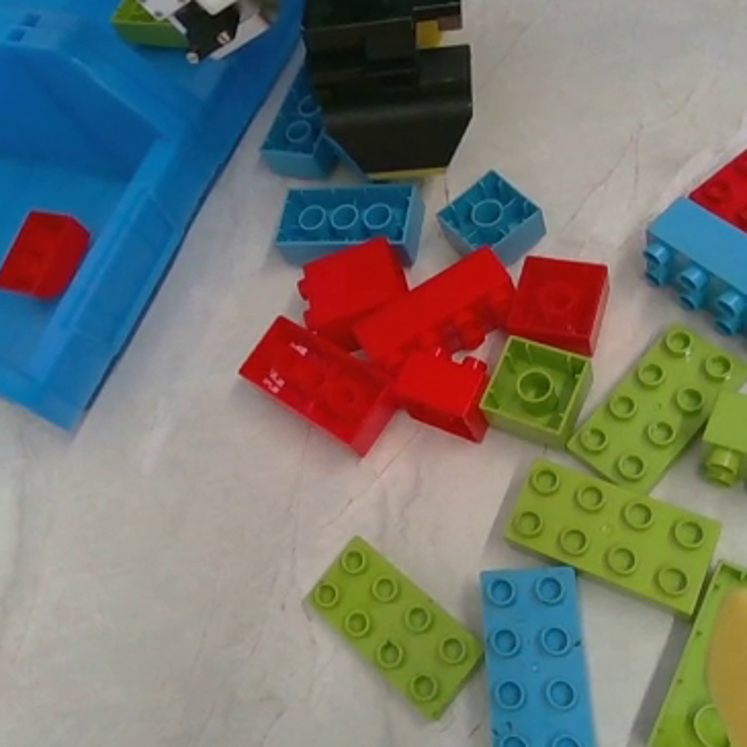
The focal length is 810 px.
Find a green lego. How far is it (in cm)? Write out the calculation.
Location: (655, 410)
Opposite edges: (601, 474), (715, 344)
Apparent span = √((715 - 601)² + (474 - 344)²) = 173 px
Real span ≈ 6.3 cm
Depth = focal length · real span / apparent span = 810 · 6.3 / 173 = 29.5 cm
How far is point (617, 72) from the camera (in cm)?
37.1
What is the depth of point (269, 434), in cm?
35.6
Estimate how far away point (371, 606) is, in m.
0.30
